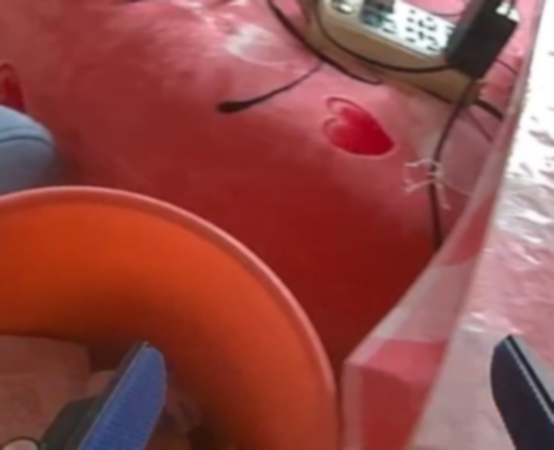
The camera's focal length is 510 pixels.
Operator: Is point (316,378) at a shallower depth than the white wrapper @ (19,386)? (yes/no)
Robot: yes
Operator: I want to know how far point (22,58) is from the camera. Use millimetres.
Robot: about 377 millimetres
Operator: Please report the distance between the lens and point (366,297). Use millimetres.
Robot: about 303 millimetres
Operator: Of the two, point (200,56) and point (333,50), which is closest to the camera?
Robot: point (200,56)
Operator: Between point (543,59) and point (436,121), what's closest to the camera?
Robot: point (543,59)
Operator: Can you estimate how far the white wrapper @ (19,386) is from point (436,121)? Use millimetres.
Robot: about 353 millimetres
